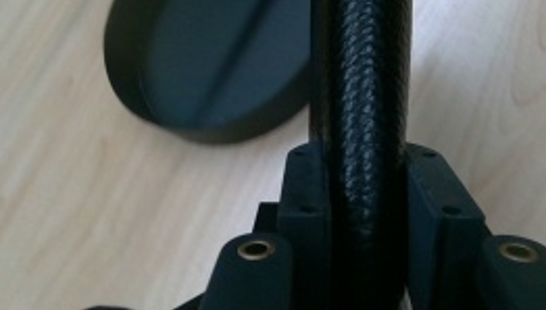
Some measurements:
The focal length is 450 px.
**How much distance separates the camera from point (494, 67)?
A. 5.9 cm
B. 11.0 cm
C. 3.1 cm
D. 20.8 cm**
D. 20.8 cm

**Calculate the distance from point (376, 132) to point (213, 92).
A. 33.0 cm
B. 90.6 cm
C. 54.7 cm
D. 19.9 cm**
D. 19.9 cm

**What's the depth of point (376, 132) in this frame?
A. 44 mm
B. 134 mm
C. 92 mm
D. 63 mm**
C. 92 mm

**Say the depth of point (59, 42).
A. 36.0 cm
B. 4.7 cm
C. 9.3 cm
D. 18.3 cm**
A. 36.0 cm

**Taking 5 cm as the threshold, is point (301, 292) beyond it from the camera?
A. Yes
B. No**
A. Yes

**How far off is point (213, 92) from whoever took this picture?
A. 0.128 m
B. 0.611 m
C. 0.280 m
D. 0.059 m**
C. 0.280 m

